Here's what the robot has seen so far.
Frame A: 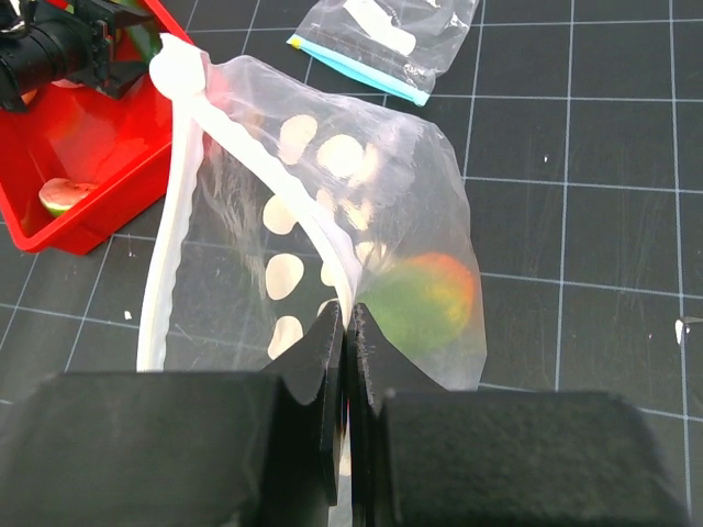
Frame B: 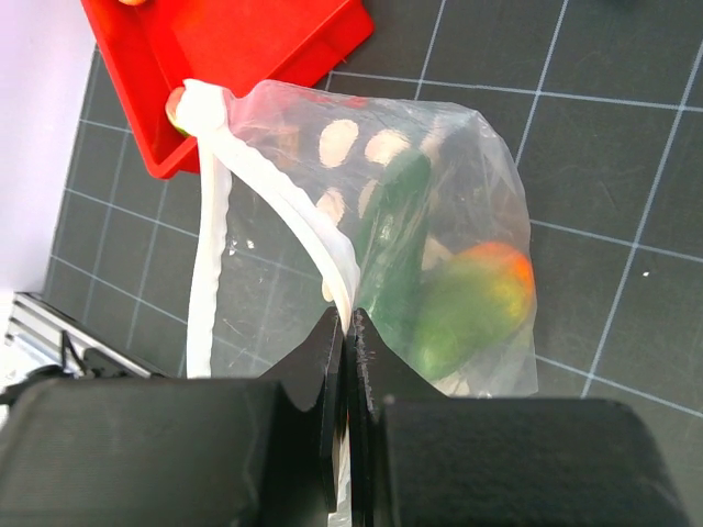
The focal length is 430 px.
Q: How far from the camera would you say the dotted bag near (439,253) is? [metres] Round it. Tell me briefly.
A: Somewhere near 0.24 m.
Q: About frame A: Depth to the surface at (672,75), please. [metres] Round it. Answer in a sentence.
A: It's about 0.46 m away.
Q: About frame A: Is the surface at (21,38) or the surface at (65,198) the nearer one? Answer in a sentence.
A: Pretty sure it's the surface at (21,38).
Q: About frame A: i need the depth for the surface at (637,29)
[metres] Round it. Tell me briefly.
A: Roughly 0.49 m from the viewpoint.
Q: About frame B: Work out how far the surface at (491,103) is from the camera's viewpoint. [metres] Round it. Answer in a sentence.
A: Its depth is about 0.38 m.
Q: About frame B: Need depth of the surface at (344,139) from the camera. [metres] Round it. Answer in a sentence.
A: The surface at (344,139) sits about 0.19 m away.
